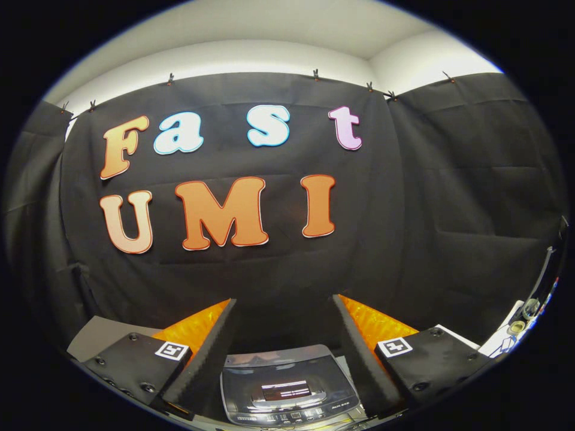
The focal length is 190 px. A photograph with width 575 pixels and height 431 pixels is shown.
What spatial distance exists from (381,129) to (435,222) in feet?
2.518

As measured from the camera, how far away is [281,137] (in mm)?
826

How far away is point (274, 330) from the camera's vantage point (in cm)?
85.5

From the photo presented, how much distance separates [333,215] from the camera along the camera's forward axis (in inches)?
36.19

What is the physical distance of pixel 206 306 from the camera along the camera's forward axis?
76.2 cm

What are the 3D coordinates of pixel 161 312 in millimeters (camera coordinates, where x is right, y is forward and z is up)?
(-642, 697, -562)

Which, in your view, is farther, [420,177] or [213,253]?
[420,177]

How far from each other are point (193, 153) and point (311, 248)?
722mm

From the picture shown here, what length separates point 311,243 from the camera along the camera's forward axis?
2.923 feet

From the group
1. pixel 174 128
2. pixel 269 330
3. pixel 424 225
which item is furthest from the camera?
pixel 424 225

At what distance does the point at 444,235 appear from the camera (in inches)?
34.93

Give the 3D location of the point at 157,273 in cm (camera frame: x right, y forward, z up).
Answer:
(-58.7, 68.9, -29.7)

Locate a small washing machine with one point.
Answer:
(289, 386)

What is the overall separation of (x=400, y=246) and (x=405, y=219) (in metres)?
0.204

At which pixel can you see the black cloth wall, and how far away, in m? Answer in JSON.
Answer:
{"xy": [436, 209], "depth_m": 0.941}

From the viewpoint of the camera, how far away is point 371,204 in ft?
3.250

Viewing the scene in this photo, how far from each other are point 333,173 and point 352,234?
365 mm

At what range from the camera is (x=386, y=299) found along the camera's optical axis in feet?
3.488

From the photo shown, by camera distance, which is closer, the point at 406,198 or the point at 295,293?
the point at 295,293
